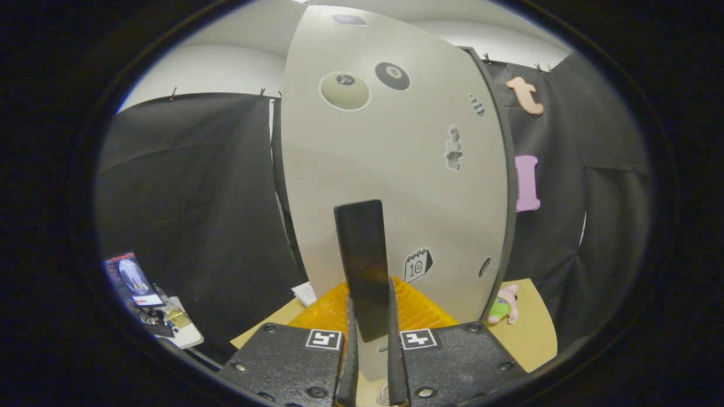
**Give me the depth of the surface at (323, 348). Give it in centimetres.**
5.1 cm

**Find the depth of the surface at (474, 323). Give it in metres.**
0.057 m

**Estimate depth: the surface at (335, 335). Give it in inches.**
2.3 in

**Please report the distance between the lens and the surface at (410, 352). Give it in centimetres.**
4.7 cm

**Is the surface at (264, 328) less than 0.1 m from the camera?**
Yes

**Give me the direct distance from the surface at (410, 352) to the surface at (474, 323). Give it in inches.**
1.3 in

